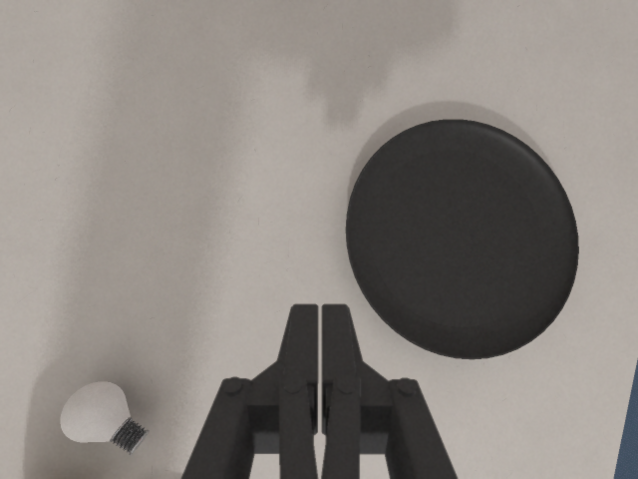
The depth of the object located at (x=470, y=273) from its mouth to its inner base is 0.011 m.
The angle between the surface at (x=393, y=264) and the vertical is 90°.
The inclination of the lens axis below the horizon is 81°.
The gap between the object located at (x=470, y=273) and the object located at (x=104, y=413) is 0.148 m.
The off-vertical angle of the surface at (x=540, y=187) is 67°.
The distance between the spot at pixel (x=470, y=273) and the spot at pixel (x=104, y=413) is 0.238 m.
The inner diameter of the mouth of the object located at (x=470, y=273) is 0.162 m.
